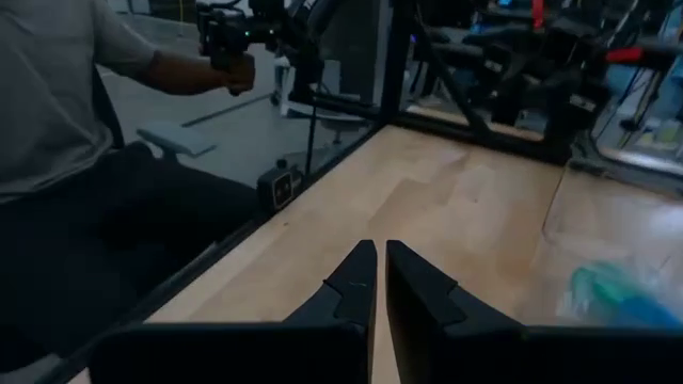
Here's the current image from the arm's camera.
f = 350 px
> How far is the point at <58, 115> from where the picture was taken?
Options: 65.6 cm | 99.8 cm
65.6 cm
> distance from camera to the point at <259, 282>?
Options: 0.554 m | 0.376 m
0.376 m
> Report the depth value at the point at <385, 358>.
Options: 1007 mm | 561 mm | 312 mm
312 mm
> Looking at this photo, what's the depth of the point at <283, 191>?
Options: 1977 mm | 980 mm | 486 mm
486 mm
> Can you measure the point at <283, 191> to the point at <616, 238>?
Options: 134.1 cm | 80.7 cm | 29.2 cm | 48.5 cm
48.5 cm
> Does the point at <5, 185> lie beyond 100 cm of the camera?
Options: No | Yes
No
